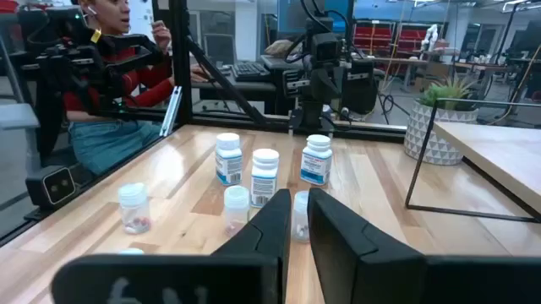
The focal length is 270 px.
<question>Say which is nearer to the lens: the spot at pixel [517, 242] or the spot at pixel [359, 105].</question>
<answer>The spot at pixel [517, 242]</answer>
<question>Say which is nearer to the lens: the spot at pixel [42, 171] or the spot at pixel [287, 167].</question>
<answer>The spot at pixel [42, 171]</answer>
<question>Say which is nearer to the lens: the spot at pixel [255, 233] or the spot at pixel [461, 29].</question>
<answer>The spot at pixel [255, 233]</answer>
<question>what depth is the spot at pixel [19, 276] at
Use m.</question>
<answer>Roughly 0.288m</answer>
